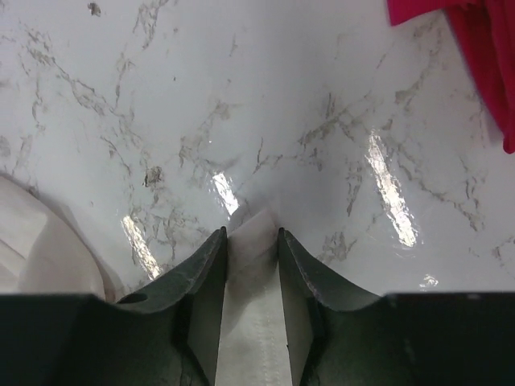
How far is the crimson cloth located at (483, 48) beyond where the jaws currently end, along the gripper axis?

To be level with the crimson cloth located at (483, 48), the gripper must still advance 0.030 m.

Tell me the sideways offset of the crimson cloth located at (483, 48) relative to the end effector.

The sideways correction needed to align the end effector with the crimson cloth located at (483, 48) is 0.083 m to the right.

